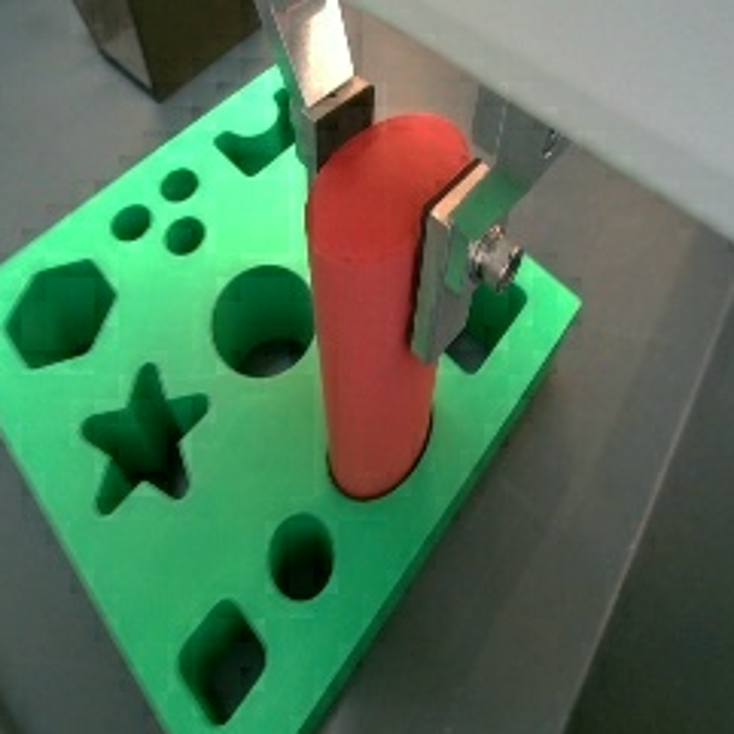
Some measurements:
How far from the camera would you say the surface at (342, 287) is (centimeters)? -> 12.2 cm
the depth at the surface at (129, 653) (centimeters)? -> 16.9 cm
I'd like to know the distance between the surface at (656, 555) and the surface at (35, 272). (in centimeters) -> 33.5 cm
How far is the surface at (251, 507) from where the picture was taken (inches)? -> 7.7 in
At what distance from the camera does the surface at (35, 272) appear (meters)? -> 0.242 m
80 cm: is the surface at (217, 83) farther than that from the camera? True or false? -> false
